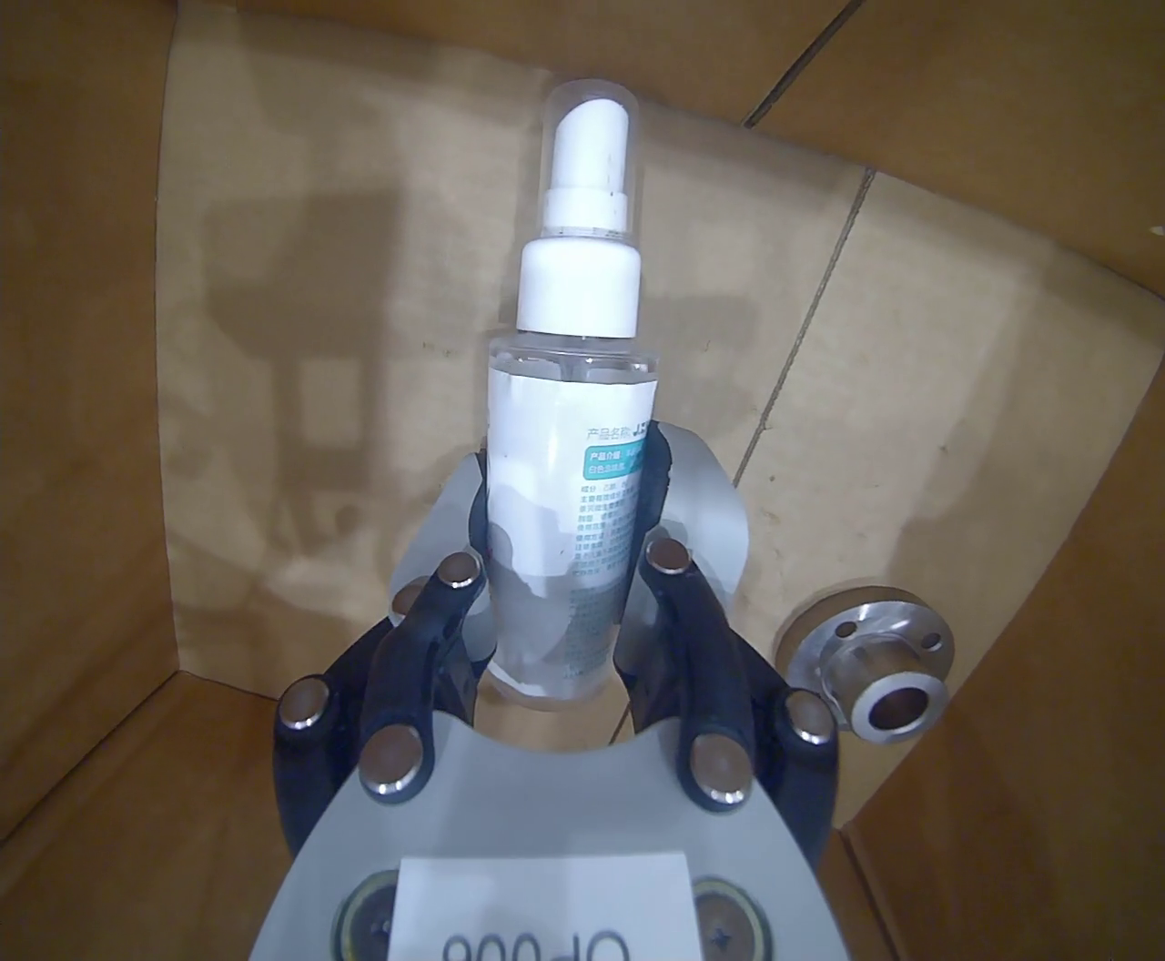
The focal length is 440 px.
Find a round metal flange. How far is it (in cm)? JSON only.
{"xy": [874, 669], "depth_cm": 12.5}
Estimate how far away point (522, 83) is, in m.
0.10
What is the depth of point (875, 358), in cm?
11.1
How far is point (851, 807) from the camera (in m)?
0.17
